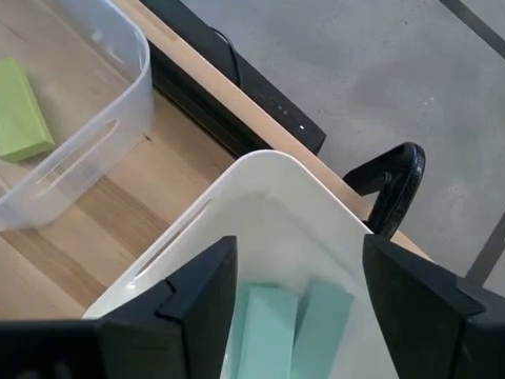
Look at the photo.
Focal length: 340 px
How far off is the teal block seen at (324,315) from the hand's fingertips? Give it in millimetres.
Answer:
143
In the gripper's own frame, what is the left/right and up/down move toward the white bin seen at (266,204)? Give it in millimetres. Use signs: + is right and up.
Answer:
-14, -41
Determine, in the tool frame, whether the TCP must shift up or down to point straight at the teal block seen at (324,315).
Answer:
down
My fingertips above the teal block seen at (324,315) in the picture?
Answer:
yes
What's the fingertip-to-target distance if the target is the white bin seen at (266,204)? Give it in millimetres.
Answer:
138
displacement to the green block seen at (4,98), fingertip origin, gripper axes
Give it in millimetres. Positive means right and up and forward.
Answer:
-183, 34, 129
